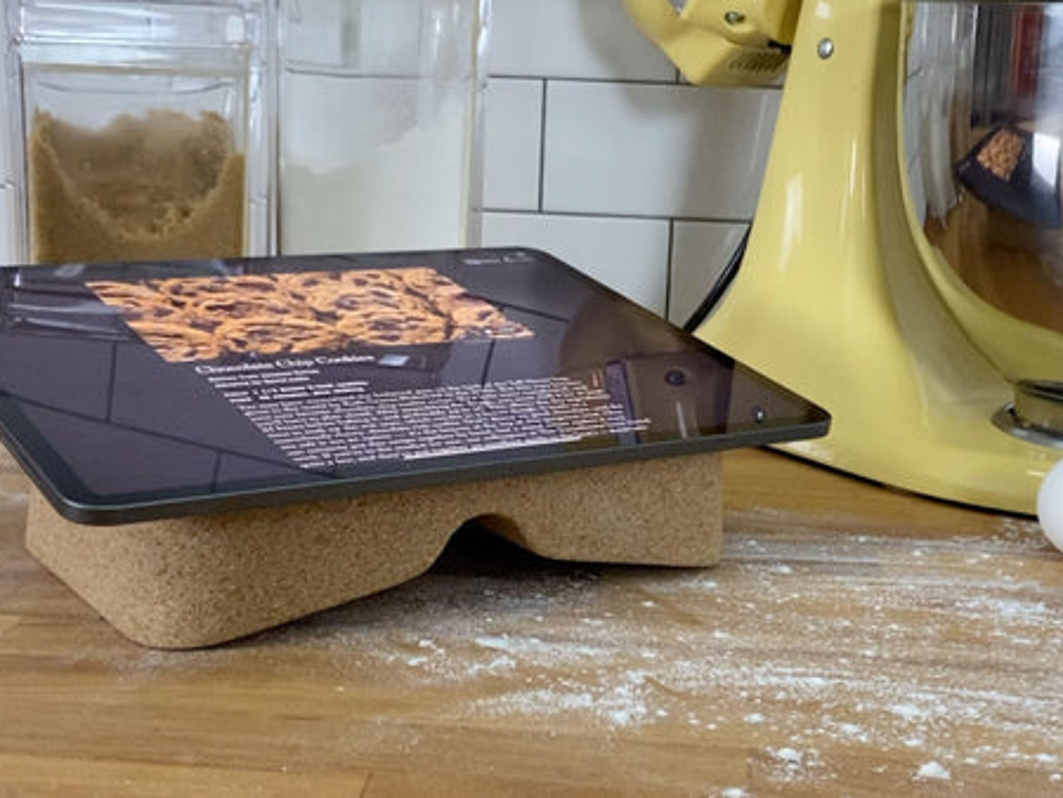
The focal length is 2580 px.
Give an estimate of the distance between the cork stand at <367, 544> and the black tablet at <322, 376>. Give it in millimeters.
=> about 62 millimeters
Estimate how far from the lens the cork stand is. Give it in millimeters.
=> about 805 millimeters
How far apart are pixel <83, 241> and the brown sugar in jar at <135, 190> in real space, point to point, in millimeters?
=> about 30 millimeters
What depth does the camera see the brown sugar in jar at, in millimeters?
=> about 1056 millimeters
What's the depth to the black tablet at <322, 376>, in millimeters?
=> about 833 millimeters
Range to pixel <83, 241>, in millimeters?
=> about 1057 millimeters
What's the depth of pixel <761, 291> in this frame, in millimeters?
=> about 1046 millimeters
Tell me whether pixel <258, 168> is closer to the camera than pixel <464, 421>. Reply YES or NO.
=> NO
